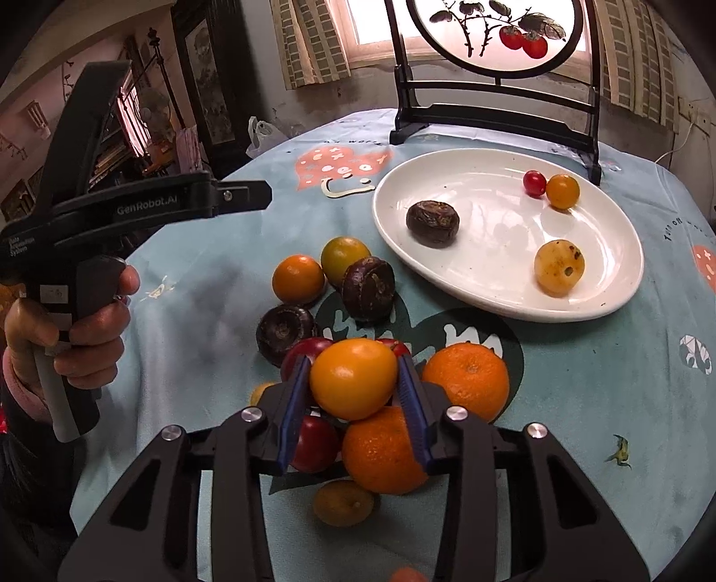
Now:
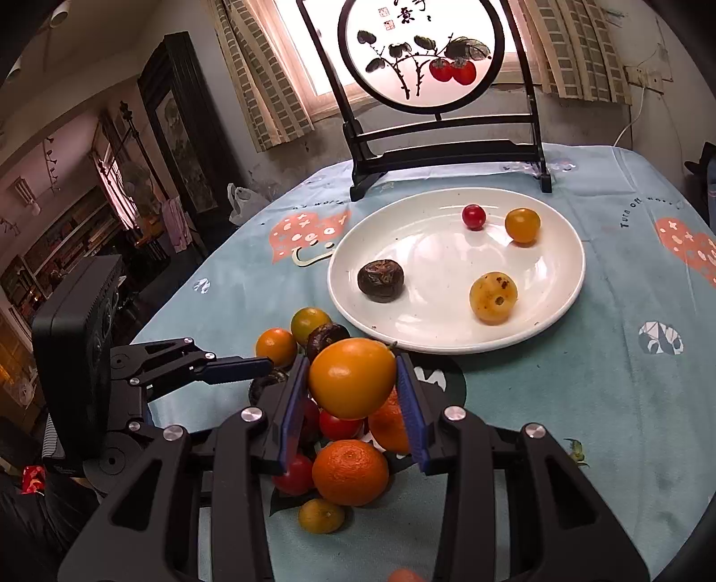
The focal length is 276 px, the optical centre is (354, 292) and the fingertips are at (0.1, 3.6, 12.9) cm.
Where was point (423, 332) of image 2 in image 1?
[481, 287]
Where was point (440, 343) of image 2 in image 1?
[499, 302]
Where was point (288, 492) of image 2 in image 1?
[307, 470]
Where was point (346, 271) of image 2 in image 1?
[390, 207]
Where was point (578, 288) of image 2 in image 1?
[638, 282]
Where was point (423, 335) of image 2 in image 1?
[481, 291]
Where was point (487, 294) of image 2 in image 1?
[558, 260]
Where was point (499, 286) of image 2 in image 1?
[571, 255]
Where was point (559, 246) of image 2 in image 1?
[618, 237]
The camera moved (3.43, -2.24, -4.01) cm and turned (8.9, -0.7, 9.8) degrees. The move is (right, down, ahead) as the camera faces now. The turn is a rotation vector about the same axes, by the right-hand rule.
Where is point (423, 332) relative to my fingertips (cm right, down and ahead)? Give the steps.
In image 1: (481, 287)
Lens distortion: too large to triangulate
Estimated depth ≈ 21.2 cm
Right of the camera ≈ 5.4 cm
Down from the camera ≈ 3.2 cm
From the fingertips = (right, down, depth) - fingertips = (5.4, 3.2, 21.2) - (0.1, 3.6, 12.9) = (5.3, -0.4, 8.3) cm
Between the fingers? no
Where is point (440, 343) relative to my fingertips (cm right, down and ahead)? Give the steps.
In image 1: (499, 302)
Lens distortion: too large to triangulate
Estimated depth ≈ 19.6 cm
Right of the camera ≈ 6.4 cm
Down from the camera ≈ 3.8 cm
From the fingertips = (right, down, depth) - fingertips = (6.4, 3.8, 19.6) - (0.1, 3.6, 12.9) = (6.3, 0.2, 6.7) cm
Between the fingers? no
